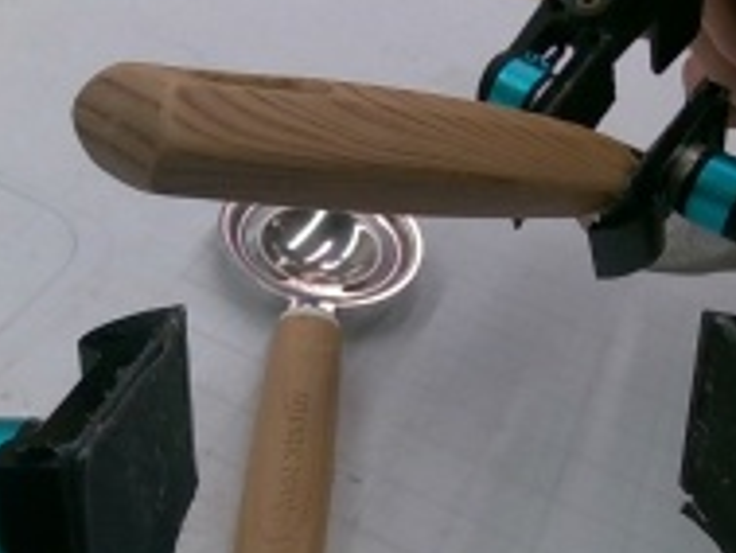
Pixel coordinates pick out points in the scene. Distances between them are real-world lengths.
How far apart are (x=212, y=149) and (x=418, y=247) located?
220 mm

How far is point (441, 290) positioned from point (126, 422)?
0.239 meters

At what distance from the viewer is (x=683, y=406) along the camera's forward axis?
0.289 metres

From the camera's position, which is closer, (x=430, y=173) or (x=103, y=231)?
(x=430, y=173)

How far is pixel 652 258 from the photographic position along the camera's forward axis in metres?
0.174

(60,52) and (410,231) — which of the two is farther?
(60,52)

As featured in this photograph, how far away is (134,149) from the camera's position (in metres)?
0.090

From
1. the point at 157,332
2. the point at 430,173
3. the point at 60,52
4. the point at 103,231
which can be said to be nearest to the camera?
the point at 157,332

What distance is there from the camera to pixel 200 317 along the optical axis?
28.0 centimetres

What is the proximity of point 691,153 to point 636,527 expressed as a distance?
0.126 metres

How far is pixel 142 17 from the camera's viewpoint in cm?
42.8

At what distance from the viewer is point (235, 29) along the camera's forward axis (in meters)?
0.436

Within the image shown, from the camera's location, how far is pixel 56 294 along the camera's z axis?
0.277 metres

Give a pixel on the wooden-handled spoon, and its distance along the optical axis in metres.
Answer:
[290,461], 0.222 metres

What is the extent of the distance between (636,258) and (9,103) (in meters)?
0.282

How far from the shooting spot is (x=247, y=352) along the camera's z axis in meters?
0.272

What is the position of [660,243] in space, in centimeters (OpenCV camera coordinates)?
(6.0, -0.7, 17.5)

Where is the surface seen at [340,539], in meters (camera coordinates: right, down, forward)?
(-0.007, 0.072, 0.227)
